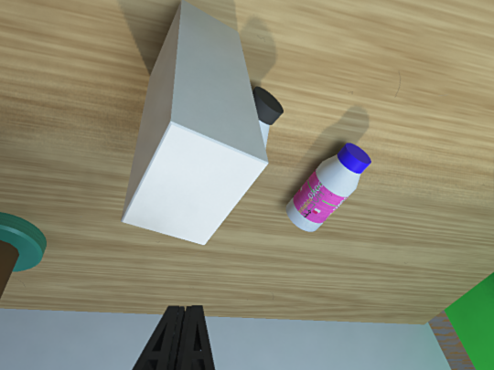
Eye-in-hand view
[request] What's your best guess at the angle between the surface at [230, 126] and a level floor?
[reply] 90 deg
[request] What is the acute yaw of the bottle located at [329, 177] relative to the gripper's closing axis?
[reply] 62 deg
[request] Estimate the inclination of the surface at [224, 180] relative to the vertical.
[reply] 90 deg
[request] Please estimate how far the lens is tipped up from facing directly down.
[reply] 43 deg
